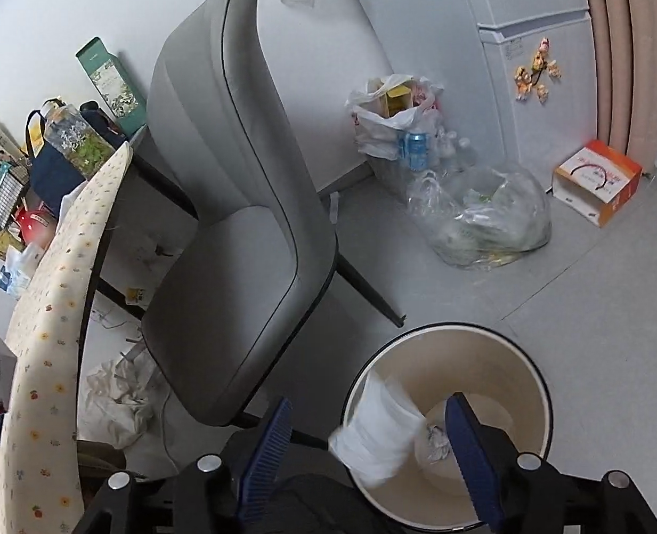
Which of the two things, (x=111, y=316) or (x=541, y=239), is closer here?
(x=541, y=239)

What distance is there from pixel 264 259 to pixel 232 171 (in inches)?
9.23

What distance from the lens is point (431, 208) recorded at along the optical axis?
0.796m

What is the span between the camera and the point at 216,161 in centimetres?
66.6

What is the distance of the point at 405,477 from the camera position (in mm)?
413

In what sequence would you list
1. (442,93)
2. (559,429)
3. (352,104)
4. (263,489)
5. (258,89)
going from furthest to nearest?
(352,104), (442,93), (559,429), (258,89), (263,489)

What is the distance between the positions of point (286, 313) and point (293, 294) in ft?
0.103

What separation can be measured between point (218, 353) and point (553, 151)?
39.34 inches

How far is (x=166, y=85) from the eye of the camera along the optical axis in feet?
1.882

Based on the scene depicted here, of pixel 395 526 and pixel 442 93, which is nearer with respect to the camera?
pixel 395 526

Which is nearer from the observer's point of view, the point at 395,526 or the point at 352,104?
the point at 395,526

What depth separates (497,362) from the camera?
0.366 meters

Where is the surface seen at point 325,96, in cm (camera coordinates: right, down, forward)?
(-2.4, -60.0, 104.1)

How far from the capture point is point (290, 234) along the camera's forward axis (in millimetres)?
479

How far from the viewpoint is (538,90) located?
1.978 feet

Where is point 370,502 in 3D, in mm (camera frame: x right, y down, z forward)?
(40, 253, 287)

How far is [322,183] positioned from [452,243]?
638 mm

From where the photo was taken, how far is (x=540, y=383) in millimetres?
270

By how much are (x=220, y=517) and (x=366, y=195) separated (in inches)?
49.34

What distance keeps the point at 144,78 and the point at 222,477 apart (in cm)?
110.4

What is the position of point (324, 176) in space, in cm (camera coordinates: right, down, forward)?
(-2.2, -35.5, 125.6)

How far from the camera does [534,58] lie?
21.35 inches

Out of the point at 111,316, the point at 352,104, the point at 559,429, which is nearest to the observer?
the point at 559,429
